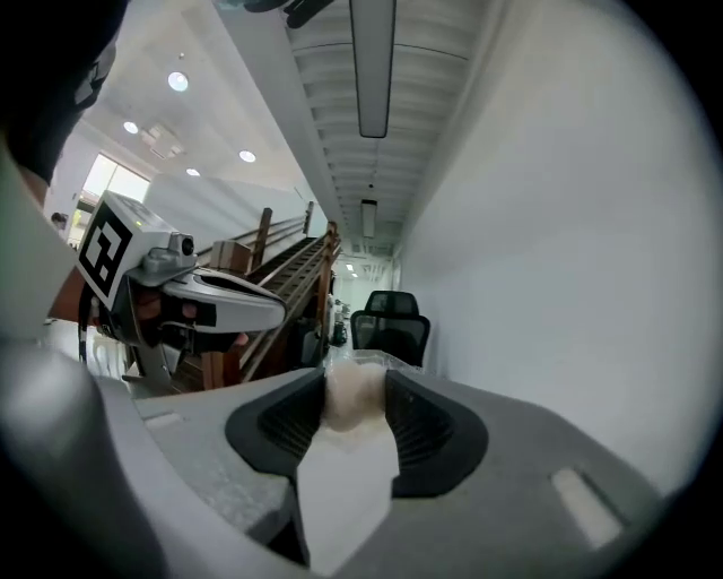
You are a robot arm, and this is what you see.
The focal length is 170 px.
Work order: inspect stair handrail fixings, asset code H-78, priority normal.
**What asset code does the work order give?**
H-78

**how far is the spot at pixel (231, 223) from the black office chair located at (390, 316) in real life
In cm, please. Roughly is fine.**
290 cm

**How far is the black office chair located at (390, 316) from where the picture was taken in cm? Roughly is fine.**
112 cm

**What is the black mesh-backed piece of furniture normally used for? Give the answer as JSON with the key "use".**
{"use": "sitting on, usually at a desk"}

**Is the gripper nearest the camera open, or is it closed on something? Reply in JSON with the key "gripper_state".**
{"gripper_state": "closed on something"}

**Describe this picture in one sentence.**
A fisheye view from a gripper shows its black-padded jaws holding something pale, with a second hand-held device bearing a black and white marker on the left, and a staircase, an office chair and white walls beyond.

